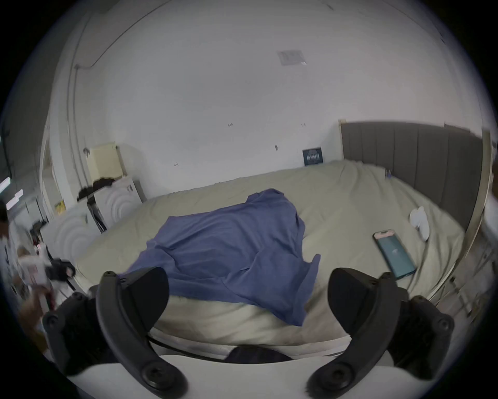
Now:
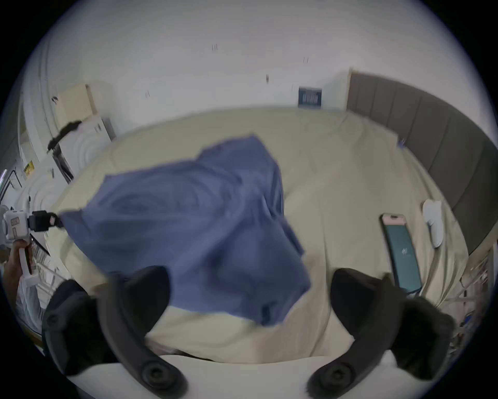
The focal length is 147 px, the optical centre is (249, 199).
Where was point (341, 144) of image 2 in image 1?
[341, 194]
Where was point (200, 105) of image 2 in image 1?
[223, 175]
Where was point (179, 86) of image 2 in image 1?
[204, 159]
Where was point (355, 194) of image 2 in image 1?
[354, 228]
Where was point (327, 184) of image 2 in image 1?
[334, 226]
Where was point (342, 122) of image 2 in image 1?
[341, 173]
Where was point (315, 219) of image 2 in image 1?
[328, 248]
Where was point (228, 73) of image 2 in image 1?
[244, 147]
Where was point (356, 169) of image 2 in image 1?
[353, 210]
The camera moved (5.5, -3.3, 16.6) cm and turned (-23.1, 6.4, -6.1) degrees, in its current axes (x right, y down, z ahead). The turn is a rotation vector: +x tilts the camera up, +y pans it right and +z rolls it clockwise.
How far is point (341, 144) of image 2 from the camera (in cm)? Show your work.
Same point in image 1: (341, 194)
Lens distortion: too large to triangulate
Depth ≈ 39.9 cm
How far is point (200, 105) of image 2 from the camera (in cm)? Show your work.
Same point in image 1: (223, 175)
Lens distortion: too large to triangulate
Depth ≈ 94.1 cm
